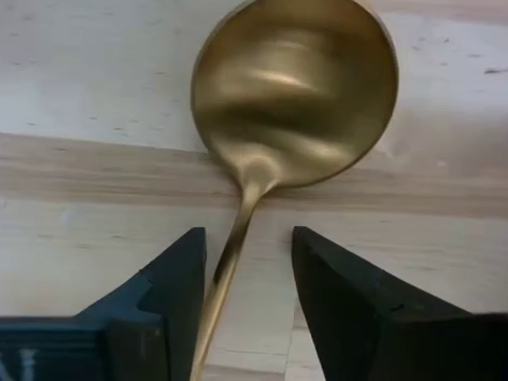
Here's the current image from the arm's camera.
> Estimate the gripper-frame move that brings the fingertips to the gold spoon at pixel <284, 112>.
0.4cm right, 4.2cm up, 1.0cm back
